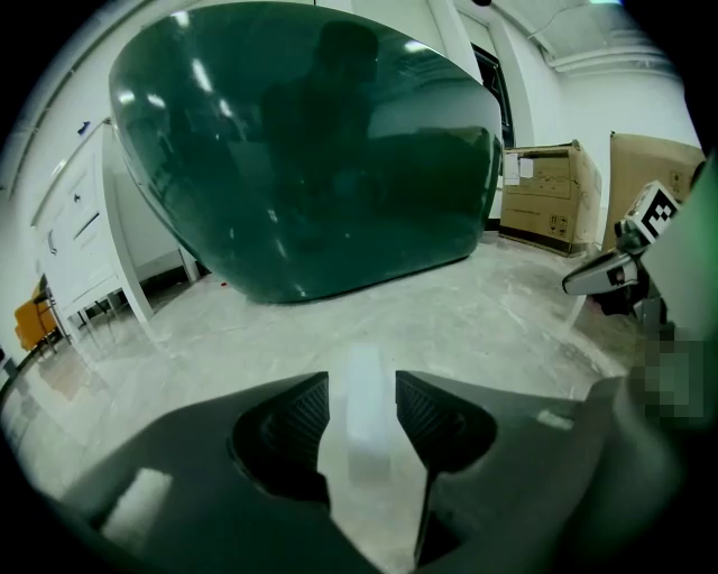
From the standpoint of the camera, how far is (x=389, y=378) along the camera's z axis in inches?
7.28

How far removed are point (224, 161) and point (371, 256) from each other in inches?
11.01

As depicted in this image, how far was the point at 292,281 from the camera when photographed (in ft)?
0.99

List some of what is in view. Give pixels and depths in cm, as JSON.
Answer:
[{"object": "white handle", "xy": [361, 432], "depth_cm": 13.3}]

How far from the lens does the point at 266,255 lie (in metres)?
0.26

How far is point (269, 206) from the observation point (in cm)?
20.6

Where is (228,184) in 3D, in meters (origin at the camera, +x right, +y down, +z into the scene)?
(-0.176, -0.139, 0.168)

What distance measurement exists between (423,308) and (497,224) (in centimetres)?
128.6

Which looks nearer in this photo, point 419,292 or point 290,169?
point 290,169

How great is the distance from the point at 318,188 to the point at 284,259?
0.415 feet

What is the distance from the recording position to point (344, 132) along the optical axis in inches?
6.91

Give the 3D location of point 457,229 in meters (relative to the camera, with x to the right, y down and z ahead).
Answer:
(0.242, -0.153, 0.384)

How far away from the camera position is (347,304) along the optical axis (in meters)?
0.34

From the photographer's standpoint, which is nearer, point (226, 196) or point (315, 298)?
point (226, 196)

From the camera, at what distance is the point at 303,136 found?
16.1 centimetres

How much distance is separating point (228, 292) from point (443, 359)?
1.981ft

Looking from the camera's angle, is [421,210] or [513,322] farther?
[421,210]

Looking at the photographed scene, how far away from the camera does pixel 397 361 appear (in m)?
0.20
